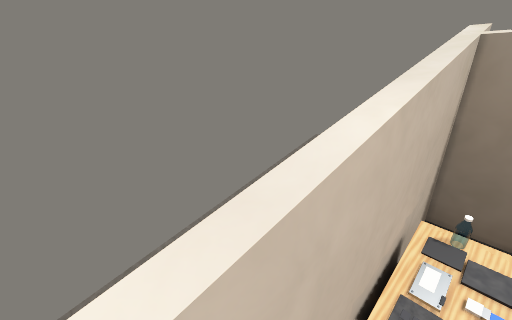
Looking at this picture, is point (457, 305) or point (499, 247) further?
point (499, 247)

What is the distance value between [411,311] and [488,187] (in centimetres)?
144.9

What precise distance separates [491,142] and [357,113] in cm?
166.0

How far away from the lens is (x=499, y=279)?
1.131m

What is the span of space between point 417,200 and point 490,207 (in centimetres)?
85.3

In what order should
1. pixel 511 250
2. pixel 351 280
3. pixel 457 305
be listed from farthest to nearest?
pixel 511 250 → pixel 457 305 → pixel 351 280

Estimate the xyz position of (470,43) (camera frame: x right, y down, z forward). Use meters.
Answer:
(1.233, -0.670, 1.331)

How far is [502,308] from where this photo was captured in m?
1.049

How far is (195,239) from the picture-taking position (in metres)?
0.441

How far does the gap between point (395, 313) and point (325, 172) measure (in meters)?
1.005

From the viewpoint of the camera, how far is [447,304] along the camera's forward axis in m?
1.097

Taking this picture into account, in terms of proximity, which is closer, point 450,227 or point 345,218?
point 345,218

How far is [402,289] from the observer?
3.886 feet

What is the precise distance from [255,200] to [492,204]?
93.85 inches

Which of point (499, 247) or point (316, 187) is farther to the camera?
point (499, 247)

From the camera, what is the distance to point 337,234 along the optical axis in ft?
2.266

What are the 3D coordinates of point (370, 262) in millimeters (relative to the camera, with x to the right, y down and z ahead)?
(555, 497, 1123)

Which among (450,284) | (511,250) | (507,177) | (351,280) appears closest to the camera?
(351,280)

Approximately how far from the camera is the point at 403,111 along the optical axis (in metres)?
0.802

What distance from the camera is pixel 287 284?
1.802 feet

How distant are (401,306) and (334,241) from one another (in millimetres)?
772

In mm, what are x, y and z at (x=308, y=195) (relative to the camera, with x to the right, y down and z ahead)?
(113, 76, 497)

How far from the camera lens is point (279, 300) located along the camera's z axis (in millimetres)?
544
